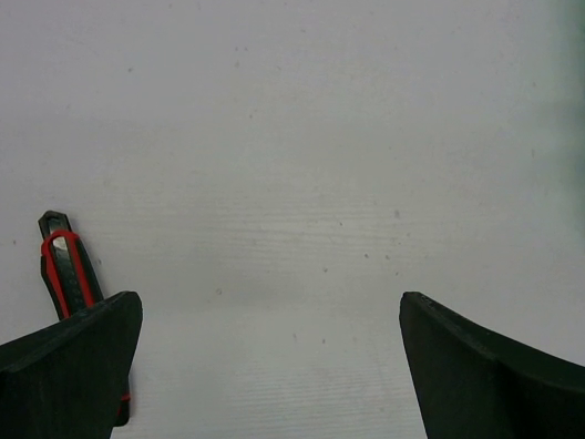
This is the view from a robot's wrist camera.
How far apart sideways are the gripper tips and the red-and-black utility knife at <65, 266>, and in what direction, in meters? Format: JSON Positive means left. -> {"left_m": 0.148}
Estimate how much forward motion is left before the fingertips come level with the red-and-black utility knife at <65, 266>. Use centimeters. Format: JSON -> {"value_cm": 10.1}
